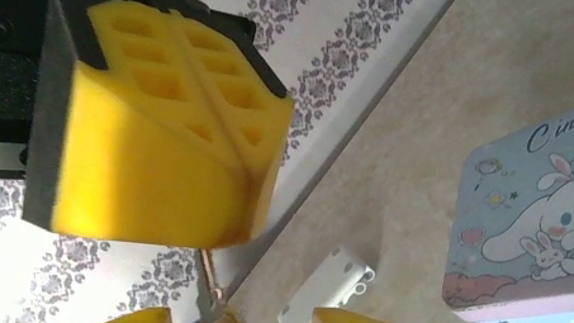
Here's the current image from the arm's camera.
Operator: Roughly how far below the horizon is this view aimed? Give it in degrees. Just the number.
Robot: 19
